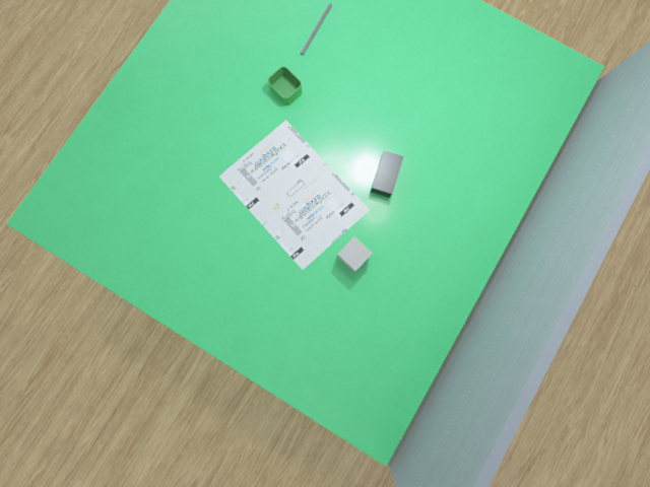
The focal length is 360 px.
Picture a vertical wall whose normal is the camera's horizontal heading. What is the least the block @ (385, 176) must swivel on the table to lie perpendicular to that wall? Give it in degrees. 15 degrees
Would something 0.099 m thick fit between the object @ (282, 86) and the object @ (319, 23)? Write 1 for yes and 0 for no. 0
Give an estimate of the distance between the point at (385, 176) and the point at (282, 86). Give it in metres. 0.338 m
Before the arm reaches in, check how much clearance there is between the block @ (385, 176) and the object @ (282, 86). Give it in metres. 0.246 m
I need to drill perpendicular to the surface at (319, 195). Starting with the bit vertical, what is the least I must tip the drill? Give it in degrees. 0 degrees
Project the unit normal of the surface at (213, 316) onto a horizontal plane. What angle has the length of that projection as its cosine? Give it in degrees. 90 degrees
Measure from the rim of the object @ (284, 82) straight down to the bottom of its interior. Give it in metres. 0.033 m
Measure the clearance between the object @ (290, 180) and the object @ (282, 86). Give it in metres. 0.037 m
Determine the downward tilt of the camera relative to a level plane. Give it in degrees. 83 degrees
